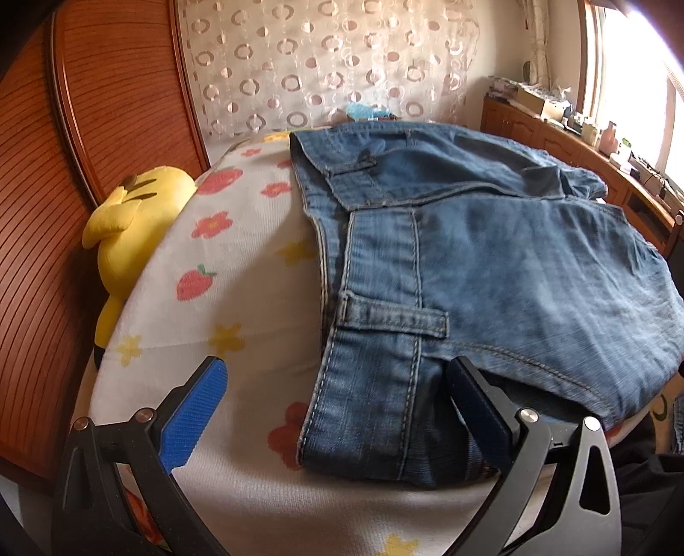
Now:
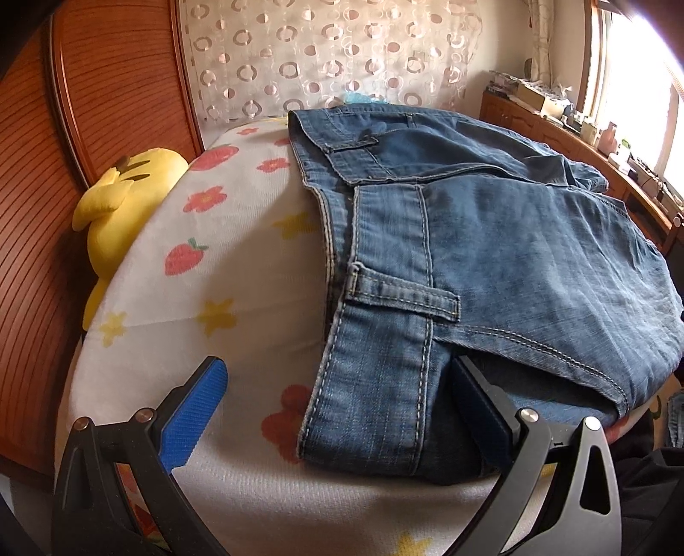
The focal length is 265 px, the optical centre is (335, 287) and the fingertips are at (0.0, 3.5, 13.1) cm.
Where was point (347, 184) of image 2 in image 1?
[345, 209]
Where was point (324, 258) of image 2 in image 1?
[319, 290]
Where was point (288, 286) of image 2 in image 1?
[291, 311]
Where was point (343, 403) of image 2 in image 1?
[336, 416]
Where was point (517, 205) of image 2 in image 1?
[510, 223]
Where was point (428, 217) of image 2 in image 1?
[419, 240]
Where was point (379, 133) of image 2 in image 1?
[377, 154]
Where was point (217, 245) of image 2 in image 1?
[225, 272]
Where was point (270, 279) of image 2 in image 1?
[274, 305]
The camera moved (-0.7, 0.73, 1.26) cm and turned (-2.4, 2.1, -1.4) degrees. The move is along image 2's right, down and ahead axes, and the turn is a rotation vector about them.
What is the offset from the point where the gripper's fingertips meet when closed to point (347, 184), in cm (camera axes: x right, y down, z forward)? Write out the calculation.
In image 1: (345, 209)
Lens distortion: too large to triangulate
Estimated depth ≈ 19.4 cm
Right of the camera ≈ 0.9 cm
Down from the camera ≈ -8.0 cm
From the fingertips = (right, down, depth) - fingertips = (0.9, -8.0, 19.4) - (0.0, 3.5, 13.1) = (0.9, -11.5, 6.3) cm
Is that point where the fingertips would close? no
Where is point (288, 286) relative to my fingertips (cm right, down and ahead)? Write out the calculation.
In image 1: (291, 311)
Lens distortion: small
Corrected for the turn = (291, 311) rotated by (2.4, -2.1, 1.4) degrees = (281, 299)
Disparity in y = 299 - 286 = 13 px
Pixels from centre = 299 - 287 = 12 px
Depth = (focal length × move down - pixels from centre × move ahead) / disparity = (265 × 0.73 - 12 × 1.26) / 13 = (193.45 - 15.12) / 13 = 178.33 / 13 = 13.7 cm
Right of the camera = (x - centre x) × depth / focal length = (288 - 335) × 13.7 / 265 = -2.4 cm
Down from the camera = (y - centre y) × depth / focal length = (286 - 287) × 13.7 / 265 = -0.1 cm
From the fingertips = (right, down, depth) - fingertips = (-2.4, -0.1, 13.7) - (0.0, 3.5, 13.1) = (-2.4, -3.6, 0.6) cm
Is that point where the fingertips would close? no
